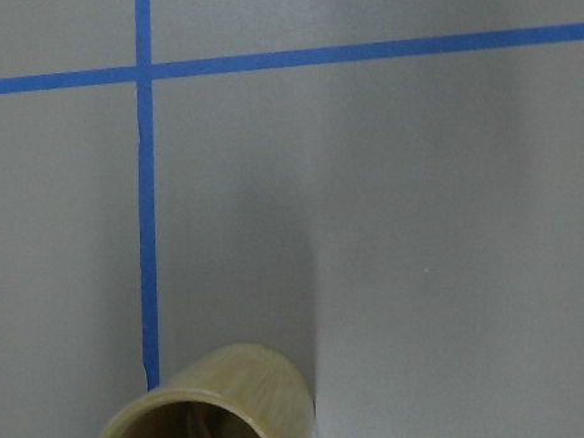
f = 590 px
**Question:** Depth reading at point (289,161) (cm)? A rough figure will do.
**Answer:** about 36cm

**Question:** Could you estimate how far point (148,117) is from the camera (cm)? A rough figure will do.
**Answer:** about 37cm

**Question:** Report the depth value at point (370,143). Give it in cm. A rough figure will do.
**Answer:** about 35cm

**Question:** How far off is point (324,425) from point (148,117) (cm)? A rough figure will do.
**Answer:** about 21cm

